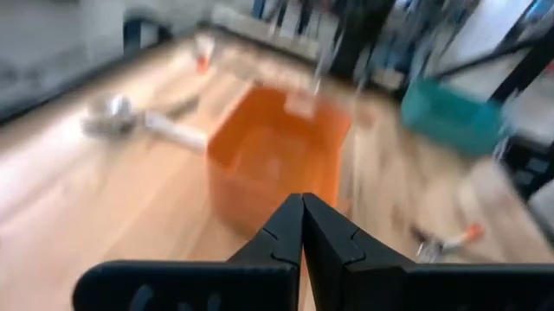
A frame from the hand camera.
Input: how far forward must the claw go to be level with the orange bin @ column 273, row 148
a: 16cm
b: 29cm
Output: b
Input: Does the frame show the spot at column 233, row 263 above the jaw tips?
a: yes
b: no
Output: b
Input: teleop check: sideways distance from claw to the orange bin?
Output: left 2cm
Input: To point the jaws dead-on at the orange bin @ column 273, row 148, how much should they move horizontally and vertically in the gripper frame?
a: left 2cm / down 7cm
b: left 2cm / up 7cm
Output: a
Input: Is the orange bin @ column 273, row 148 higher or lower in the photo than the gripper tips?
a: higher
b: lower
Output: a
